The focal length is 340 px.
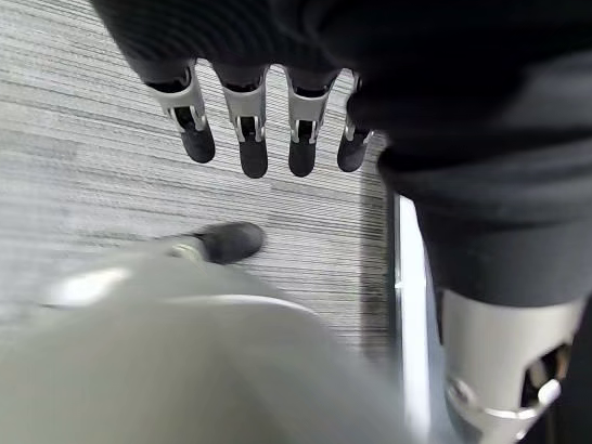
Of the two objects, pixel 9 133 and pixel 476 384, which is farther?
pixel 9 133

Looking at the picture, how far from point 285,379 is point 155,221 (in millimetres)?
450

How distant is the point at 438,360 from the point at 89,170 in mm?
589

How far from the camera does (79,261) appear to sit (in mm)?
486

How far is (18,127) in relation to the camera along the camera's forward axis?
1.571 ft

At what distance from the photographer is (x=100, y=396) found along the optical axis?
5.16 inches

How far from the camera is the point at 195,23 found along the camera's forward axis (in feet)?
0.231

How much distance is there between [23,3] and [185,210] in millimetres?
376

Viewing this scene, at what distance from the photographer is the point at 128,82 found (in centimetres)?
53.8

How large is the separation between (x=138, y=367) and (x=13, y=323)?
44.4cm

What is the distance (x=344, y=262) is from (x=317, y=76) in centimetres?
53.0

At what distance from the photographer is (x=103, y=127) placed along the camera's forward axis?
20.35 inches

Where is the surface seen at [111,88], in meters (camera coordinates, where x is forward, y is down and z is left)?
(0.528, -0.205, 0.282)

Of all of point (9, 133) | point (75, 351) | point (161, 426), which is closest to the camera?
point (161, 426)

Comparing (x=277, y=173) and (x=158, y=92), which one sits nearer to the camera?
(x=158, y=92)

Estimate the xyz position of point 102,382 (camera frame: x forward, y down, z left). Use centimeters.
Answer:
(13.6, 6.4, 7.7)

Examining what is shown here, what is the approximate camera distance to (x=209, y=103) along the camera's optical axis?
0.581 meters

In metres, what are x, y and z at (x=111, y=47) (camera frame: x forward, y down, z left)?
(0.537, -0.272, 0.286)

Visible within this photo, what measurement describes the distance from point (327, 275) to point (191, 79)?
52.2 centimetres

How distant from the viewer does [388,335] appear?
0.634 meters

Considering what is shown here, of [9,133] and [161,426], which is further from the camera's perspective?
[9,133]

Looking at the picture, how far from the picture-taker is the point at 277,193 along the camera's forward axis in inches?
23.63

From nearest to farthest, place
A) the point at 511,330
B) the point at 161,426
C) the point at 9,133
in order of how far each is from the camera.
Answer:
1. the point at 511,330
2. the point at 161,426
3. the point at 9,133
